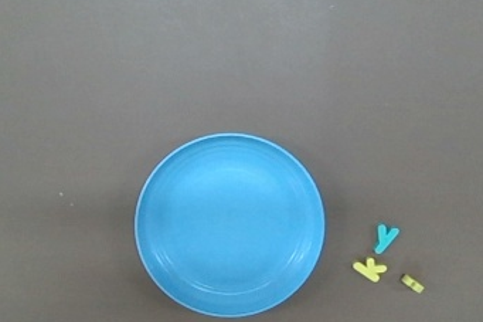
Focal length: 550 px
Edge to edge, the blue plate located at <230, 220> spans 7.8 in.
